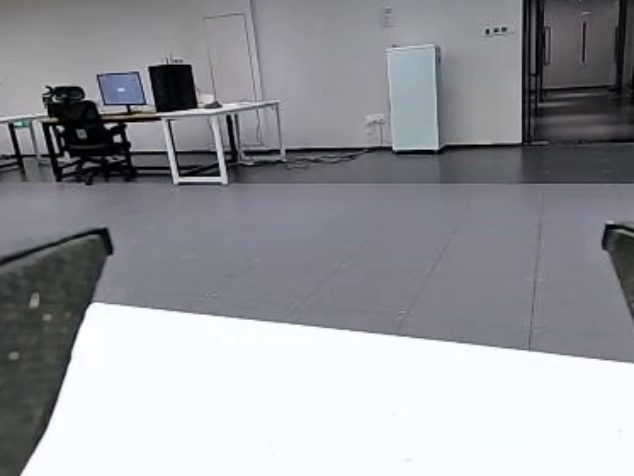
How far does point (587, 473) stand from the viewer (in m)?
0.32

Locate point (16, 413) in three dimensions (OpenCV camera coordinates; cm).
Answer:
(-4.3, 2.5, 8.1)

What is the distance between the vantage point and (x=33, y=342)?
8.4cm

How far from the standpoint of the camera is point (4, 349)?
79 mm

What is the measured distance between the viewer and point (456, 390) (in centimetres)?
42.6

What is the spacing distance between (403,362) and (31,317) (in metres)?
0.42

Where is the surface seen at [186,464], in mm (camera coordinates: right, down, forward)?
(-93, 165, 397)

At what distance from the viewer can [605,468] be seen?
0.33m

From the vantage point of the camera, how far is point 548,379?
1.374 ft

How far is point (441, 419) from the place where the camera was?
39.5 centimetres

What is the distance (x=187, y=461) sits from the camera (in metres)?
0.40

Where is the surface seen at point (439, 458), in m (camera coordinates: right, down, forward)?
(0.086, 0.155, 0.358)

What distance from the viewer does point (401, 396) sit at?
0.43 meters
